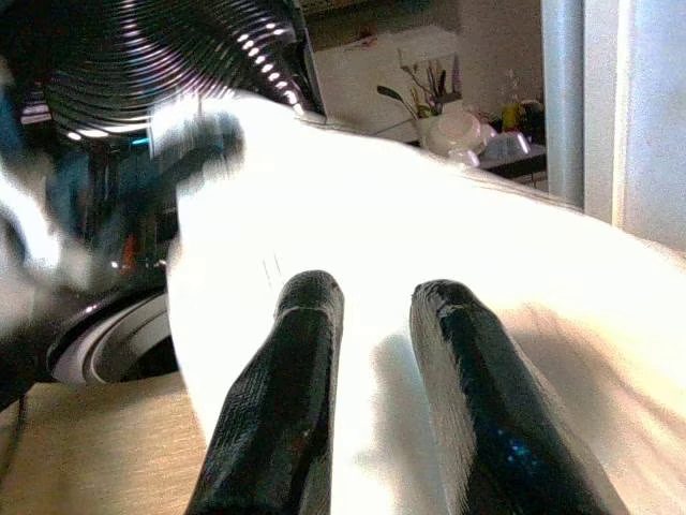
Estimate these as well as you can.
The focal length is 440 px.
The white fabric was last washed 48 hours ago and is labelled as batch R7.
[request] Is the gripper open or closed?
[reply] Open, with a gap between its fingers.
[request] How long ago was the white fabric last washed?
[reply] The white fabric was last washed 48 hours ago.
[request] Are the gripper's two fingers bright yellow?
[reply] No, they are black.
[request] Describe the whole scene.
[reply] Two black gripper fingers point toward a large, brightly lit white piece of fabric. On the left is a shiny dark machine-like object with a ribbed round surface, above a wood-coloured surface. In the background, a pale container holding utensil-like items stands near some dishes, with a pale upright panel on the right.
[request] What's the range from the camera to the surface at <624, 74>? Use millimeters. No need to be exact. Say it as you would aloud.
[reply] Two hundred fifty-five millimetres
